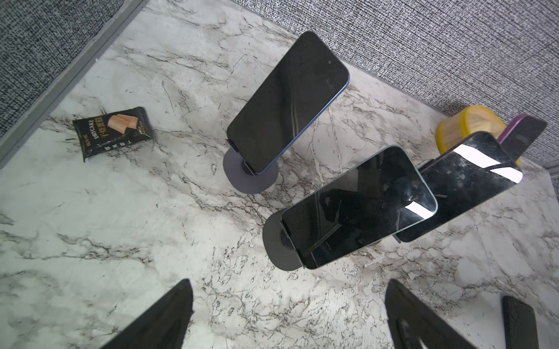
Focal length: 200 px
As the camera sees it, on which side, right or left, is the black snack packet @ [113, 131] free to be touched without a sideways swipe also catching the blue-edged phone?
left

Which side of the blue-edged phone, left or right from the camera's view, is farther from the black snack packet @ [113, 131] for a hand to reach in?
right

